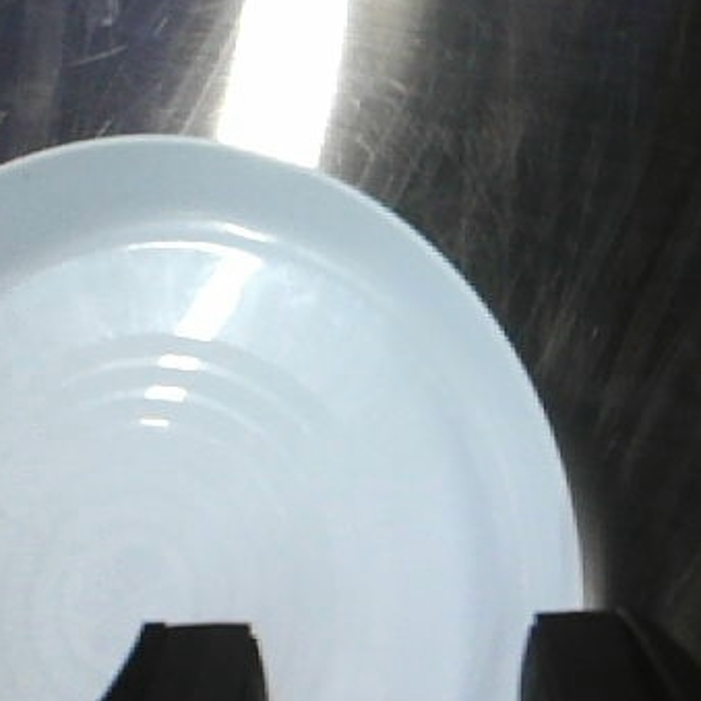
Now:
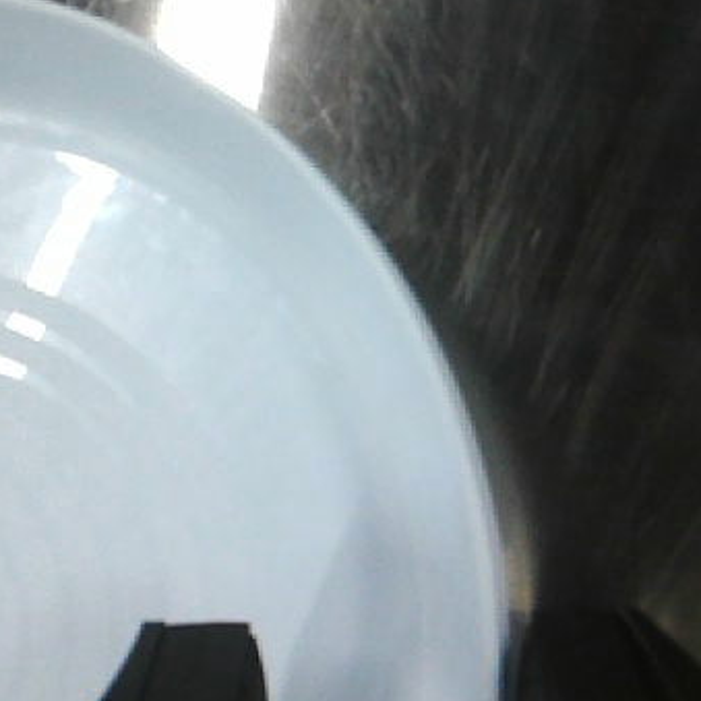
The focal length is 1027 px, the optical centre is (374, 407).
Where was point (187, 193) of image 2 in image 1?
[337, 295]
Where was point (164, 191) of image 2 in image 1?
[320, 293]
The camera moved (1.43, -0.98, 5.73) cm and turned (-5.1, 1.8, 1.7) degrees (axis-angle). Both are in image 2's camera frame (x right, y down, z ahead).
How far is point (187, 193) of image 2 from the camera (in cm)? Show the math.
Same point in image 1: (337, 295)
Lens distortion: small
Without the rotation = (337, 295) rotated by (5.1, -1.8, -1.7) degrees = (299, 203)
Parallax in x = 299 − 187 = 112 px
Pixels from centre = 299 − 374 = -75 px
Depth = (focal length × move right − pixels from centre × move ahead) ÷ parallax = (1027 × 1.43 − (-75) × 5.73) ÷ 112 = (1468.61 − (-429.75)) ÷ 112 = 1898.36 ÷ 112 = 16.9 cm
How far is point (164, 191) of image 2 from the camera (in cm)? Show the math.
Same point in image 1: (320, 293)
Lens distortion: small
Without the rotation = (320, 293) rotated by (5.1, -1.8, -1.7) degrees = (282, 201)
Parallax in x = 282 − 164 = 118 px
Pixels from centre = 282 − 374 = -92 px
Depth = (focal length × move right − pixels from centre × move ahead) ÷ parallax = (1027 × 1.43 − (-92) × 5.73) ÷ 118 = (1468.61 − (-527.16)) ÷ 118 = 1995.77 ÷ 118 = 16.9 cm
